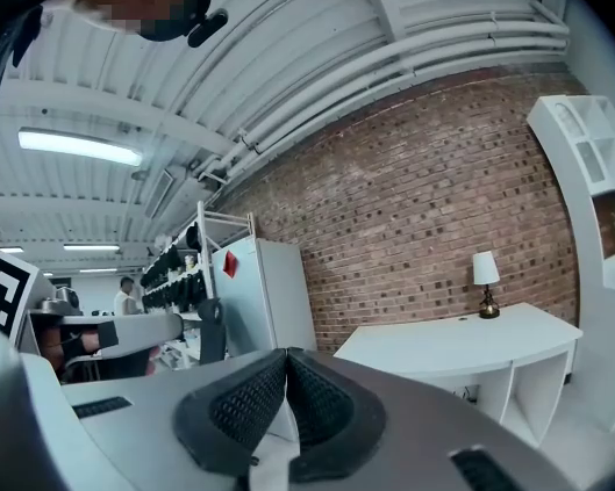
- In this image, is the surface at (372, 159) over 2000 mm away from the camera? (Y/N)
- N
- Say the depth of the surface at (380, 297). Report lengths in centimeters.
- About 121.6 cm
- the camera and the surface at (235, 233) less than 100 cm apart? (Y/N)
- N
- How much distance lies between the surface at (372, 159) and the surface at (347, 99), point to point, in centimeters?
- About 56.7 cm
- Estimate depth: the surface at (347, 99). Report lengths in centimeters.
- About 122.7 cm
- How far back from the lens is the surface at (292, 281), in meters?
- About 1.291 m
